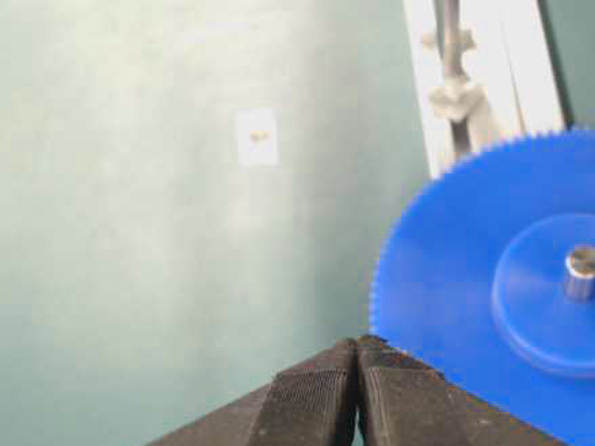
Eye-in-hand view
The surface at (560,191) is 5 cm above the table.
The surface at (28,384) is 0 cm above the table.
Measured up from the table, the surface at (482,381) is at 5 cm.
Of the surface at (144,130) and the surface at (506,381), the surface at (144,130) is lower.
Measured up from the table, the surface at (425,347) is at 5 cm.
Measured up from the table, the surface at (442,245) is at 5 cm.
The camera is 34 cm above the table.
